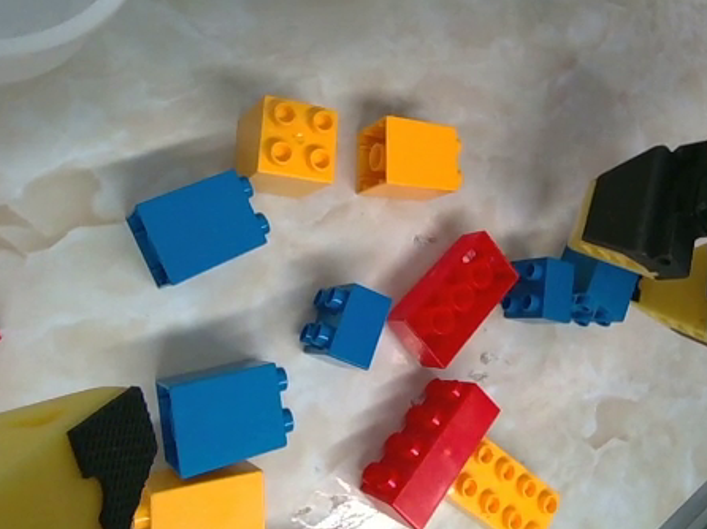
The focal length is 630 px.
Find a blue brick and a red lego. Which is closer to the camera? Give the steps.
Blue brick: pixel (192, 228), depth ~ 22.8 cm
Red lego: pixel (436, 317), depth ~ 28.9 cm
Comparison: 22.8 < 28.9
Closer: blue brick
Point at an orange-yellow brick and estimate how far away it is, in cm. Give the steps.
Location: (495, 490)
Endpoints: (489, 526), (526, 473)
Span in pixels = sqrt((526 - 489)**2 + (526 - 473)**2) = 65 px
Physical span ~ 3.0 cm
Depth = focal length * physical span / span in pixels = 630 * 3.0 / 65 = 29.1 cm
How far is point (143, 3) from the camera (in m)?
0.26
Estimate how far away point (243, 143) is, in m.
0.26
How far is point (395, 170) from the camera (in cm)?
27.9
